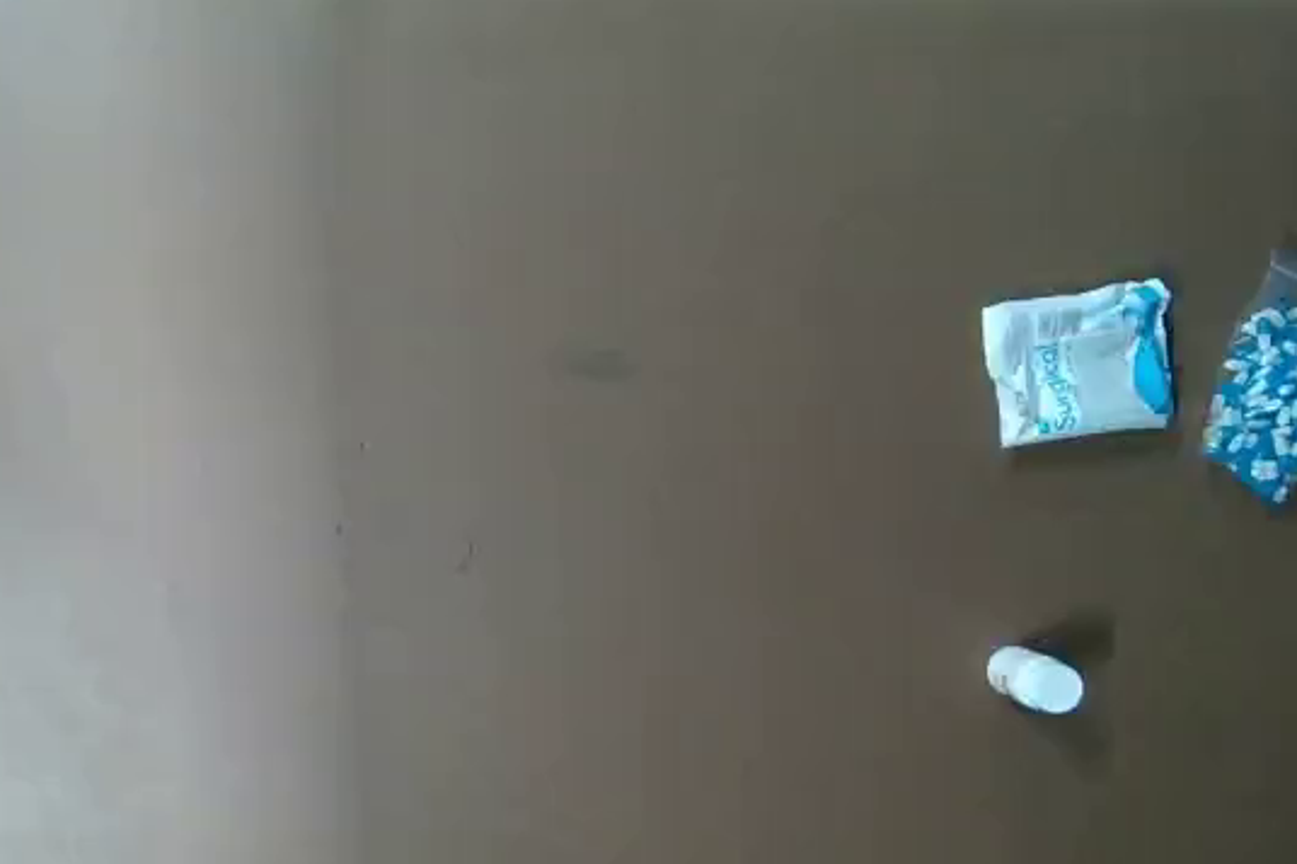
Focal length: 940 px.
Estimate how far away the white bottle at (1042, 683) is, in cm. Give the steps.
Real size ≈ 6.0 cm
Opposite edges: (987, 665), (1081, 696)
Size in pixels = sqrt((1081 - 987)^2 + (696 - 665)^2) = 99 px
Distance from the camera = focal length * real size / size in pixels = 940 * 6.0 / 99 = 57.0 cm
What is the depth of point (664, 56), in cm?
57.5
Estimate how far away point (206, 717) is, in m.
0.62
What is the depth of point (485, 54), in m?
0.58
